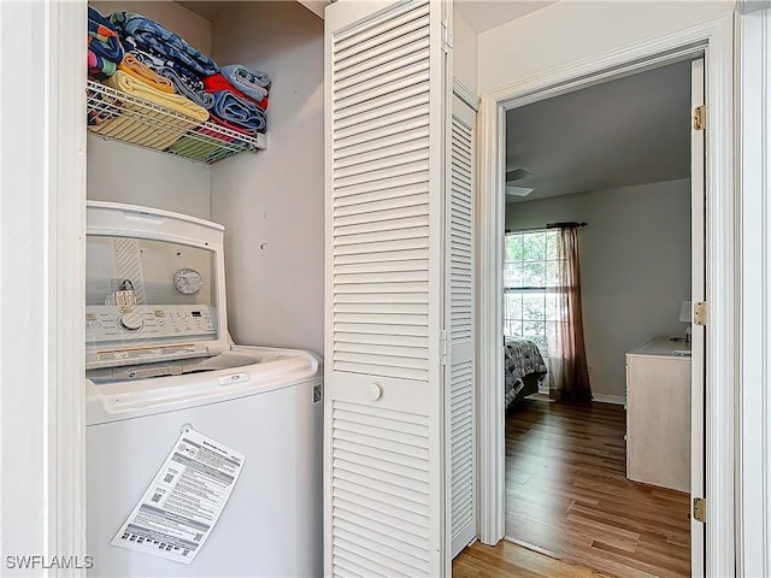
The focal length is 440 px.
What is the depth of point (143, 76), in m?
1.494
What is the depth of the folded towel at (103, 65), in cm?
139.2
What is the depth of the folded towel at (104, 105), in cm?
148.8
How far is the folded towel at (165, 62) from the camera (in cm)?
158.2
